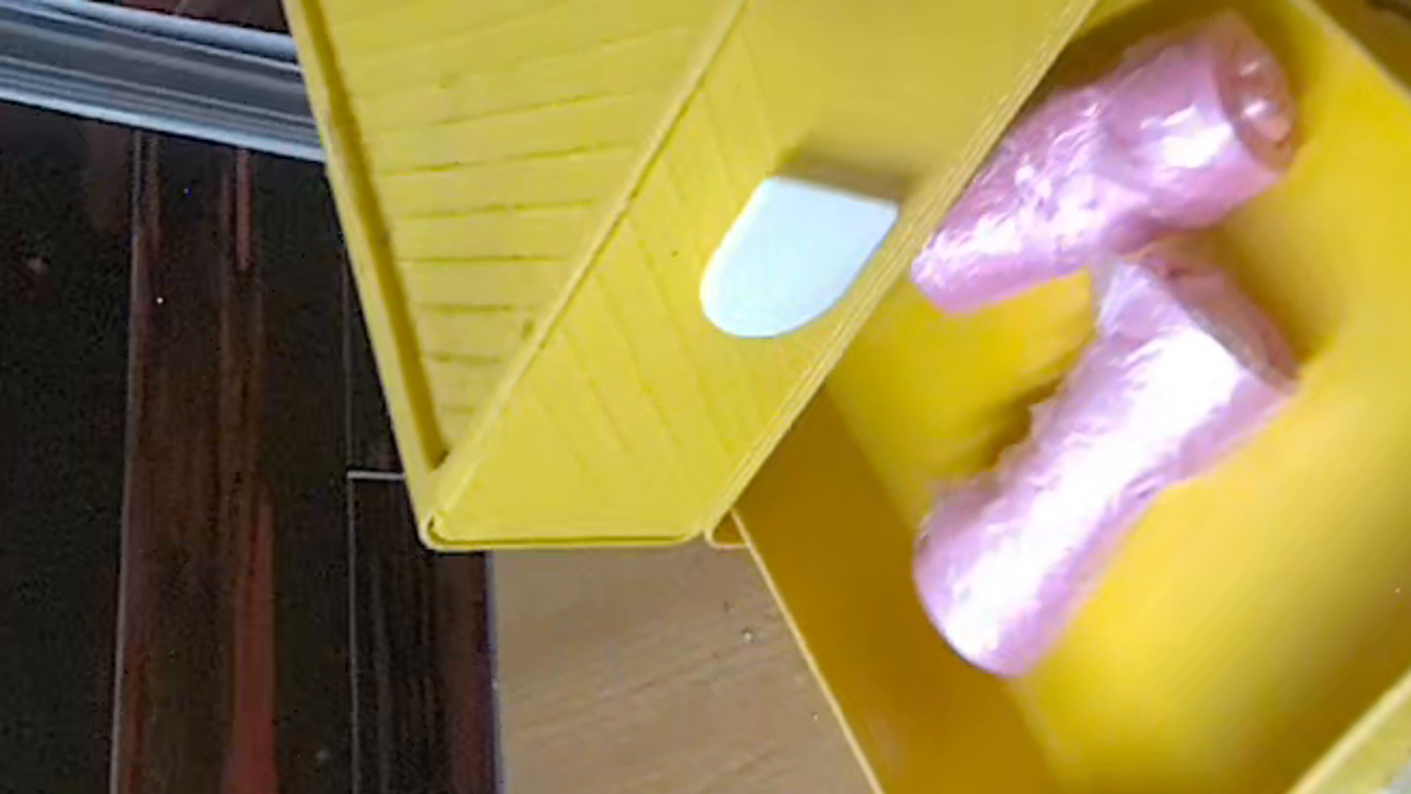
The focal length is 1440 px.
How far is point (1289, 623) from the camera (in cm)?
31.4
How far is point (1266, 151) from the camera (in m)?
0.312
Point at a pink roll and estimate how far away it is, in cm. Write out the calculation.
Position in the image: (1178, 380)
Opposite edges: (929, 613), (1238, 289)
Apparent size = sqrt((1238 - 929)^2 + (613 - 289)^2) = 448 px
Real size ≈ 10.1 cm
Depth = focal length * real size / apparent size = 1440 * 10.1 / 448 = 32.5 cm
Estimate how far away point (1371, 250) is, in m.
0.312
